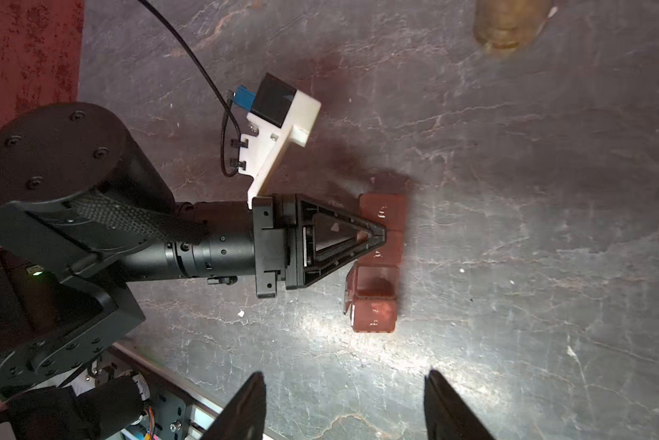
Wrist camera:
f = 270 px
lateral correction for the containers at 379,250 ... right
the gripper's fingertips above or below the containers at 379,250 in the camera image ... below
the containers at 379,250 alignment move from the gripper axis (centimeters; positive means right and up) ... 3.5, -3.0
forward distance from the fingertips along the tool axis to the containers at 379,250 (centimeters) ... 14.3
